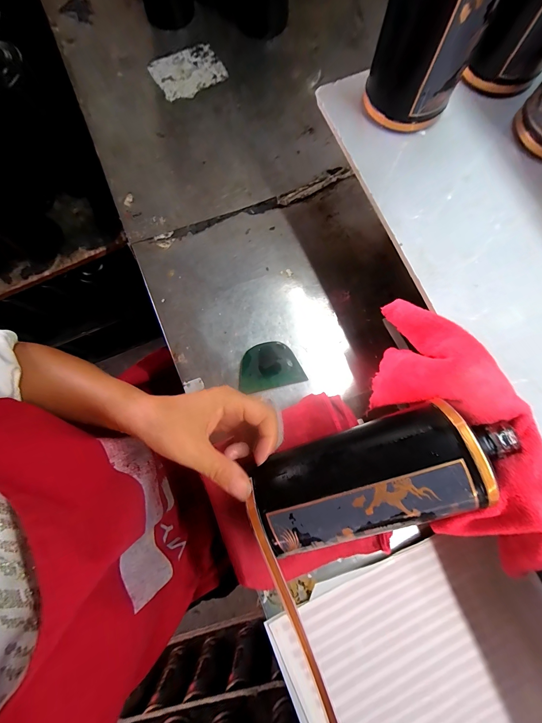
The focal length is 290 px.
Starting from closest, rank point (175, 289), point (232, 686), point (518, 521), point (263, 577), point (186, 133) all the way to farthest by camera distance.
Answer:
point (518, 521), point (263, 577), point (175, 289), point (186, 133), point (232, 686)

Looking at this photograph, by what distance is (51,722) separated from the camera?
0.528 feet

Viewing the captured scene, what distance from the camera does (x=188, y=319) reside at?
0.369 meters

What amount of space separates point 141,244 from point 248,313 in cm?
17.9

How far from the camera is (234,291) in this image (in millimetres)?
378

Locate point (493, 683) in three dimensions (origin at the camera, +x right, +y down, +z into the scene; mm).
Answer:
(226, 329, 282)

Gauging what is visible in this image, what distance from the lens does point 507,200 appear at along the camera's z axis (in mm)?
276

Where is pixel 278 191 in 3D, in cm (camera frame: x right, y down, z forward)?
(1.0, -24.2, 41.8)

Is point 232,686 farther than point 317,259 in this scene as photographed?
Yes

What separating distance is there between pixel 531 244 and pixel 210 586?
1.784ft

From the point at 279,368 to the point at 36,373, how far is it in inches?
9.75

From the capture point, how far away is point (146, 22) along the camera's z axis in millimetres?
472

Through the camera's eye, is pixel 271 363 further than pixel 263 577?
Yes

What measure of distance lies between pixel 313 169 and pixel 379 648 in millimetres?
595

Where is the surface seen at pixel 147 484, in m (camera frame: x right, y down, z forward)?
(-0.116, 0.116, 0.265)

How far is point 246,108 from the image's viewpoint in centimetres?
44.5

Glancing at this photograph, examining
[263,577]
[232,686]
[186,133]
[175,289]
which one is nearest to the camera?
[263,577]

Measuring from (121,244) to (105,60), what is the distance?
270 millimetres

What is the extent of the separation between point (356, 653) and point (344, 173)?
58.9 cm

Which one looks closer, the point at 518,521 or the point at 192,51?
the point at 518,521

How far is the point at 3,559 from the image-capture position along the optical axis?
17.6 centimetres

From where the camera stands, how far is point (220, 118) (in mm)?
443

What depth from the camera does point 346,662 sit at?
284 mm
